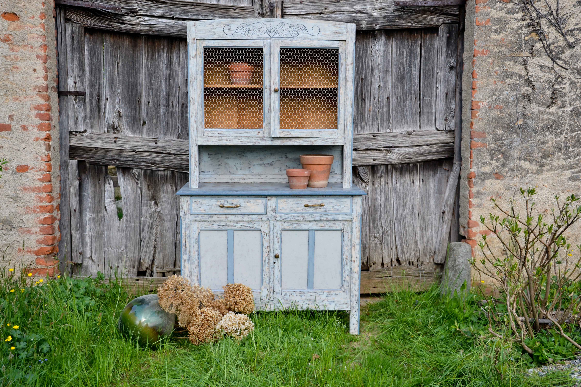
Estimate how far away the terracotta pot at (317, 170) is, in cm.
330.9
